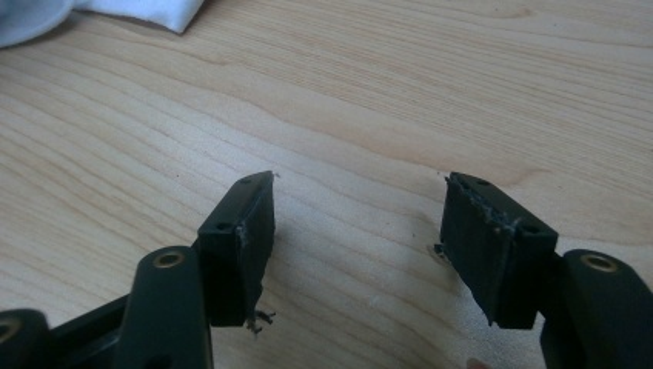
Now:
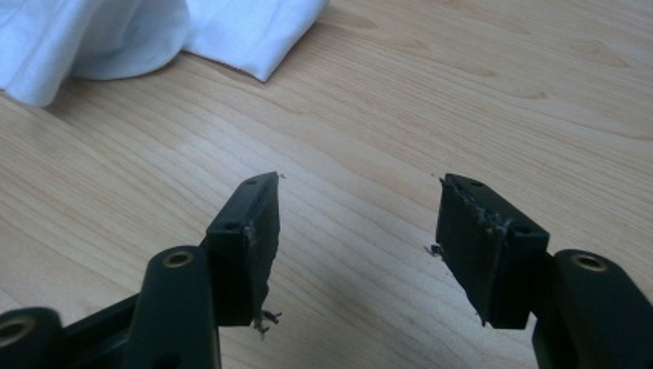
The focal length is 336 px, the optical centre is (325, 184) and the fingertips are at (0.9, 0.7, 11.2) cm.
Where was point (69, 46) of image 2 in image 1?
out of view
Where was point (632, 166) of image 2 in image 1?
[652, 80]
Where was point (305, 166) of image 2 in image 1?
[233, 123]
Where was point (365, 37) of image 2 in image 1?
out of view
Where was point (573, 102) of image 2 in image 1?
[567, 16]
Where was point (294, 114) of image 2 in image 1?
[217, 65]
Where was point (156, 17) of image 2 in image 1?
out of view
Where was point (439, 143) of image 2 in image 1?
[398, 78]
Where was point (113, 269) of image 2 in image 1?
out of view
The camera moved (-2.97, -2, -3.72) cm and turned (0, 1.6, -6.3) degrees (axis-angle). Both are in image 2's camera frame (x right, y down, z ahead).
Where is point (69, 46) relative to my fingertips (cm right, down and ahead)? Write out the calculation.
Same point in image 1: out of view, so can't triangulate
Depth ≈ 15.8 cm
Right of the camera ≈ -12.2 cm
Down from the camera ≈ -6.6 cm
Offset = (right, down, depth) - fingertips = (-12.2, -6.6, 15.8) - (0.9, 0.7, 11.2) = (-13.1, -7.3, 4.6) cm
Between the fingers? no
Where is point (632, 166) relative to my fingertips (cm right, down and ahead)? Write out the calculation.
Same point in image 1: (652, 80)
Lens distortion: small
With the camera's turn undone = (652, 80) rotated by (0, -1.6, 6.3) degrees = (643, 118)
Shift in y = 118 - 166 = -48 px
Pixels from centre = 118 - 184 = -66 px
Depth = (focal length × move down - pixels from centre × move ahead) / shift = (336 × (-2) - (-66) × (-3.72)) / (-48) = (-672 - 245.52) / (-48) = -917.52 / (-48) = 19.1 cm
Right of the camera ≈ 17.6 cm
Down from the camera ≈ -1.0 cm
Offset = (right, down, depth) - fingertips = (17.6, -1.0, 19.1) - (0.9, 0.7, 11.2) = (16.7, -1.7, 7.9) cm
Between the fingers? no
